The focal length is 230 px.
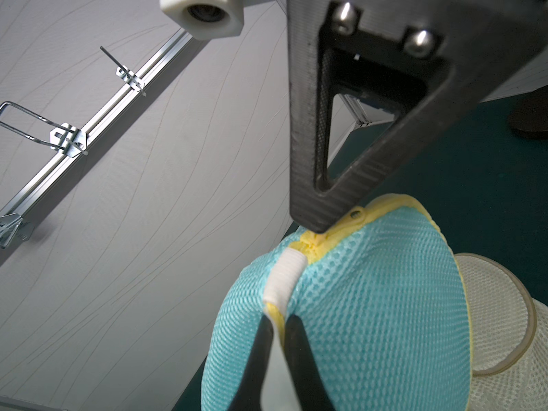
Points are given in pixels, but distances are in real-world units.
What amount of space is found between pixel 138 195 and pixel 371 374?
63.5cm

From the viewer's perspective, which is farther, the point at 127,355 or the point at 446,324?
the point at 127,355

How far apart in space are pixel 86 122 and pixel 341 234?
63.2cm

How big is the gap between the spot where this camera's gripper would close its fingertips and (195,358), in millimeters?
765

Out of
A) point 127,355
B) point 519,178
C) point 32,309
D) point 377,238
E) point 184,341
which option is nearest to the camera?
point 377,238

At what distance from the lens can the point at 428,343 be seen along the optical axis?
116 millimetres

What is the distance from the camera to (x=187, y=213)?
65.5 centimetres

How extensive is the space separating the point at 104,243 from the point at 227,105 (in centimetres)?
45.9

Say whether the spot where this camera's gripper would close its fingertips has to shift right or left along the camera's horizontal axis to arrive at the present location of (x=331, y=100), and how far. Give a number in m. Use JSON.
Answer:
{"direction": "right", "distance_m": 0.017}

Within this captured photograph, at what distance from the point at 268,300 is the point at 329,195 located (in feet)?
0.139

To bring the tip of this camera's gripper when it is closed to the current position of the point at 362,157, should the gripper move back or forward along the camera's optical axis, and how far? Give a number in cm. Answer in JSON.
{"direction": "back", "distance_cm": 3.0}

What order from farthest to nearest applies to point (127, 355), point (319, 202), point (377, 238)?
point (127, 355)
point (377, 238)
point (319, 202)

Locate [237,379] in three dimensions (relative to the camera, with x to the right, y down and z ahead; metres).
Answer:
(-0.016, 0.074, 0.107)

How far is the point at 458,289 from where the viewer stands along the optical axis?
13.6 cm

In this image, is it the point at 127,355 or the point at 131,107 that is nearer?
the point at 131,107

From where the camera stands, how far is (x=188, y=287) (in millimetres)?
682

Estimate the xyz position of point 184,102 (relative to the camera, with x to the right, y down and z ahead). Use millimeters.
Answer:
(-237, -256, 614)

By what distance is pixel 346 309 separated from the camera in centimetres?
9.5

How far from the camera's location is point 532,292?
29.4cm

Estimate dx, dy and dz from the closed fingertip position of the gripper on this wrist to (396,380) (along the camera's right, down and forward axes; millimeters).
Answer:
(50, 23, 3)

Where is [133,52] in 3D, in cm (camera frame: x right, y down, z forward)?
(-32.4, -33.2, 53.6)

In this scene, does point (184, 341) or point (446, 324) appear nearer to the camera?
point (446, 324)

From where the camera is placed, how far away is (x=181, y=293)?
67.5 centimetres

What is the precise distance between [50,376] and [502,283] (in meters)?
0.889

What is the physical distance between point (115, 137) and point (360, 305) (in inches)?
25.05

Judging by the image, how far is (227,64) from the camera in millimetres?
651

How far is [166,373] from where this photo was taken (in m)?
0.680
